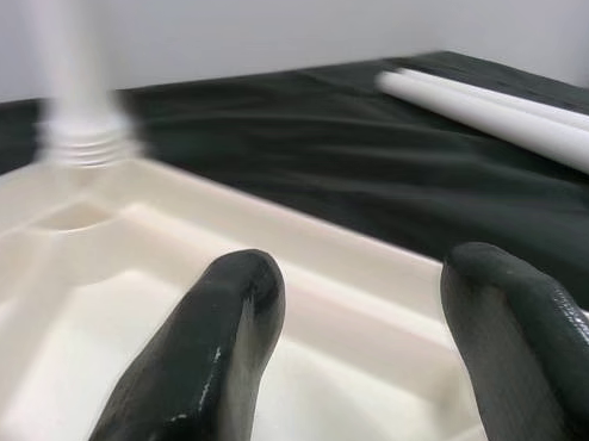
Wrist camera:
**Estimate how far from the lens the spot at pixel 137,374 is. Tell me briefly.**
Its depth is about 6.4cm.

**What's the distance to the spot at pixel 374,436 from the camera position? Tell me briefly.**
I'd say 17.2cm.

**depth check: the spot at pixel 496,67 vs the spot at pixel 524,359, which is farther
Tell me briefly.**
I'd go with the spot at pixel 496,67.

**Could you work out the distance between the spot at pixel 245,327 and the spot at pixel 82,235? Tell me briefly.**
18.9cm

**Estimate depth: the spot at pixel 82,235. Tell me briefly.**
Around 23.5cm.

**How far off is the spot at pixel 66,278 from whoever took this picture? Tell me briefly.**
Its depth is about 23.9cm.

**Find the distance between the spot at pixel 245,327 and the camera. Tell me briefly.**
7.0cm.

